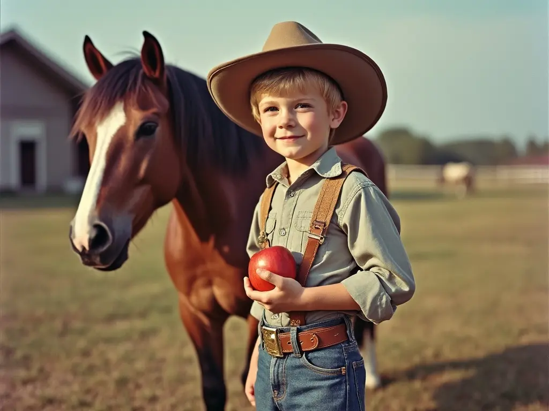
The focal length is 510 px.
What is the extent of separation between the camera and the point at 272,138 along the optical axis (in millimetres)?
1649

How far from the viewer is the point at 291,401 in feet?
5.16

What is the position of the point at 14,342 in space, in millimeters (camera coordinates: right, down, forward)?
(-2273, 1203, 4449)

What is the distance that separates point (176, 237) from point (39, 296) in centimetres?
423

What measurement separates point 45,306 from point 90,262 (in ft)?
13.9

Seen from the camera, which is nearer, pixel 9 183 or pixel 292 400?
pixel 292 400

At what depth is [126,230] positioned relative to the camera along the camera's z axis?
208 centimetres

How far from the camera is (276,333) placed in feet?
5.22

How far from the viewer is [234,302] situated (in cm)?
250

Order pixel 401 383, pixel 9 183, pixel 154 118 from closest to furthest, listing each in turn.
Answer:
pixel 154 118 → pixel 401 383 → pixel 9 183

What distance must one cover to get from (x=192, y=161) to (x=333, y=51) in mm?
1066

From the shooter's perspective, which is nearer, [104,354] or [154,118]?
[154,118]

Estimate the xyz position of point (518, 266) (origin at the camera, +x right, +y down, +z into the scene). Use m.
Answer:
(3.88, 0.97, 8.08)

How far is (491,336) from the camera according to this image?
4.77 meters

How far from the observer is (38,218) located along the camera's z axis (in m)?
13.0

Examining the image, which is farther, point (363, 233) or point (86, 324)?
point (86, 324)

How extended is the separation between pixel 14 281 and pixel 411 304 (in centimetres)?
515

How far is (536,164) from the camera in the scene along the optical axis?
31141 millimetres

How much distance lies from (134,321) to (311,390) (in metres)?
3.98

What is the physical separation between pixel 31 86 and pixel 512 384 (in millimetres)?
17647

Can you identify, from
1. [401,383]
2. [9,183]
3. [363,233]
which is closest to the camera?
[363,233]

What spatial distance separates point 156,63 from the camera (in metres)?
2.26

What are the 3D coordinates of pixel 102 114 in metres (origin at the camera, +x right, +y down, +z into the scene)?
(-0.72, -0.38, 2.12)
